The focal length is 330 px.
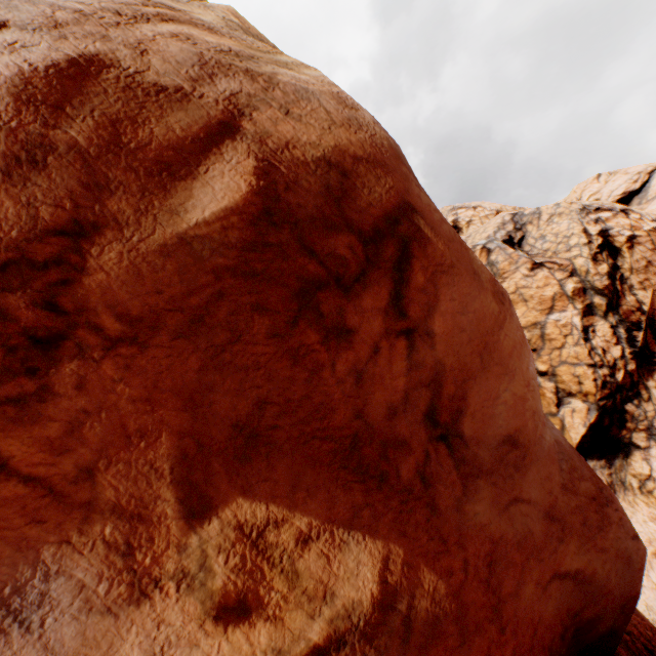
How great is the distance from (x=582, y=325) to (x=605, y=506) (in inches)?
719

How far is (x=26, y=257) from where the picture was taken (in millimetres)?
2748

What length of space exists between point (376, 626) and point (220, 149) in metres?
4.90

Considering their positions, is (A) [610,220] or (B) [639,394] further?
(A) [610,220]

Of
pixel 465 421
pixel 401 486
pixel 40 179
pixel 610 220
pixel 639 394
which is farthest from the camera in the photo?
pixel 610 220

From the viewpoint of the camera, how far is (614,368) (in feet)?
63.7

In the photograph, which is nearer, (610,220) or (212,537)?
(212,537)

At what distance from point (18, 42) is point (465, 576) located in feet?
23.1

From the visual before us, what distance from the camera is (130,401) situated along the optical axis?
2885 millimetres

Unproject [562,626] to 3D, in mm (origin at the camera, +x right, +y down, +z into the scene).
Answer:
(3562, 4544, 4988)

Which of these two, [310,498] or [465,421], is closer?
[310,498]

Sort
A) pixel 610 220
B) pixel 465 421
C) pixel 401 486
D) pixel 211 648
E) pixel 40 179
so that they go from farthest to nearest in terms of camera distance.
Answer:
pixel 610 220 → pixel 465 421 → pixel 401 486 → pixel 40 179 → pixel 211 648

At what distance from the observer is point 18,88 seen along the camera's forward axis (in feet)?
9.39

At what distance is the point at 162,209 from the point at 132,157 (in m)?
0.55

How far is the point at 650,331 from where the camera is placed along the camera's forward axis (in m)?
20.7

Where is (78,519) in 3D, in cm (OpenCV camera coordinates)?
(-199, 152, 261)

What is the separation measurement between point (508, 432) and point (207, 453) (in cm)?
424

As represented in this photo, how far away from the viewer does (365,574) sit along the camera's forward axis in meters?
3.24

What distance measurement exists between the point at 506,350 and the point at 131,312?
4894 mm

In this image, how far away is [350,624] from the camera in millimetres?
3043

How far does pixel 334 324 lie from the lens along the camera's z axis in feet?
11.6

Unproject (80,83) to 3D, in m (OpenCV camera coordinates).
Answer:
(-2.27, -2.24, 3.01)

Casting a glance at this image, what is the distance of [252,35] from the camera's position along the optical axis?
5.21 meters
